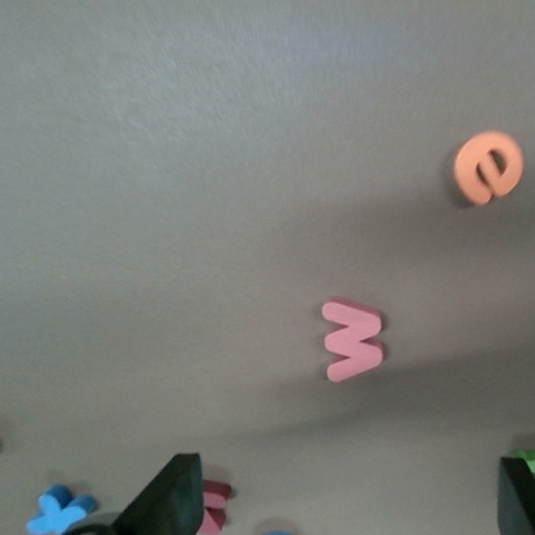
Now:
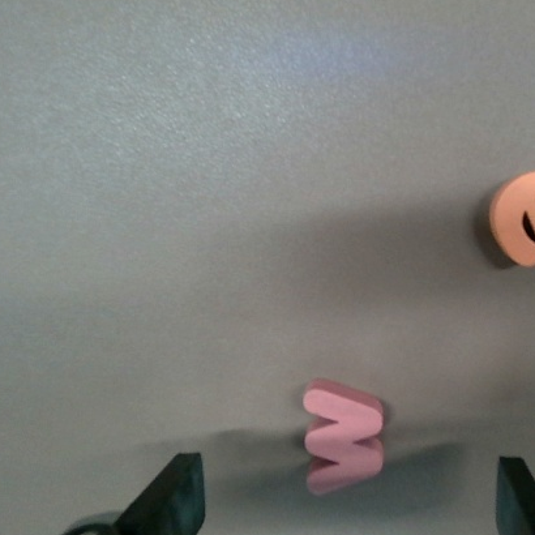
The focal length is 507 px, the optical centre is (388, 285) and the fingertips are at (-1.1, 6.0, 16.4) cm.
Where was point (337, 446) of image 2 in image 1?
[348, 344]
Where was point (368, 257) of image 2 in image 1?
[365, 204]
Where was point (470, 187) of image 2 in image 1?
[438, 148]
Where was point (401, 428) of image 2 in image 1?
[397, 333]
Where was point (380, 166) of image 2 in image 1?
[371, 134]
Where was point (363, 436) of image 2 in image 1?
[367, 336]
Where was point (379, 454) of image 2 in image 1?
[380, 350]
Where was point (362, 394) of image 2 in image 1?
[365, 306]
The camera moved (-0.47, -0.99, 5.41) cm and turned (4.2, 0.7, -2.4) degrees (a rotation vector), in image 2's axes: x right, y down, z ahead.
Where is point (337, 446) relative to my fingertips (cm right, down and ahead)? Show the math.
Match in image 1: (348, 344)
Lens distortion: small
Corrected for the turn = (348, 344) rotated by (-4.2, -0.7, 2.4) degrees = (338, 380)
Disparity in y = 380 - 446 = -66 px
Pixels from centre = 380 - 285 = 95 px
Depth = (focal length × move down - pixels from centre × move ahead) / disparity = (507 × (-0.99) - 95 × 5.41) / (-66) = (-501.93 - 513.95) / (-66) = -1015.88 / (-66) = 15.4 cm
Right of the camera = (x - centre x) × depth / focal length = (337 - 388) × 15.4 / 507 = -1.5 cm
Down from the camera = (y - centre y) × depth / focal length = (446 - 285) × 15.4 / 507 = 4.9 cm
Offset = (right, down, depth) - fingertips = (-1.5, 4.9, 15.4) - (-1.1, 6.0, 16.4) = (-0.4, -1.1, -1.0) cm
Between the fingers? maybe
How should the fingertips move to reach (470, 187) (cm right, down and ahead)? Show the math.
Match in image 1: (438, 148)
Lens distortion: small
Corrected for the turn = (438, 148) rotated by (-4.2, -0.7, 2.4) degrees = (436, 189)
Disparity in x = 436 - 470 = -34 px
Pixels from centre = 436 - 388 = 48 px
Depth = (focal length × move right - pixels from centre × move ahead) / disparity = (507 × (-0.47) - 48 × 5.41) / (-34) = (-238.29 - 259.68) / (-34) = -497.97 / (-34) = 14.6 cm
Right of the camera = (x - centre x) × depth / focal length = (470 - 388) × 14.6 / 507 = 2.4 cm
Down from the camera = (y - centre y) × depth / focal length = (187 - 285) × 14.6 / 507 = -2.8 cm
Offset = (right, down, depth) - fingertips = (2.4, -2.8, 14.6) - (-1.1, 6.0, 16.4) = (3.5, -8.8, -1.8) cm
Between the fingers? no
